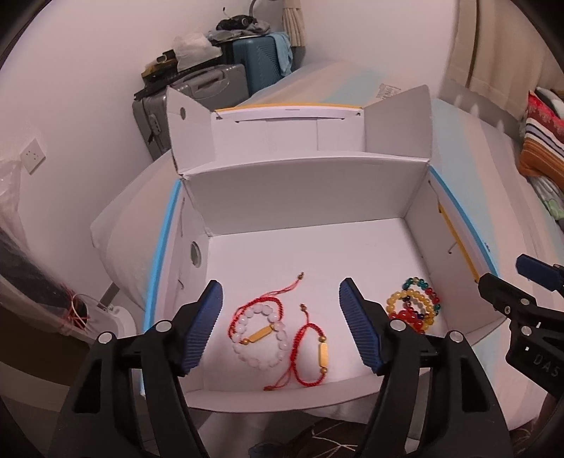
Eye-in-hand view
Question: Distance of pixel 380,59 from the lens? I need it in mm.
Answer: 803 mm.

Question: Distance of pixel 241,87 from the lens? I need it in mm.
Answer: 779 mm.

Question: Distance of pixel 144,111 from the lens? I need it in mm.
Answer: 573 mm.

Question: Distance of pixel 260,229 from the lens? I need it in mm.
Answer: 326 mm.

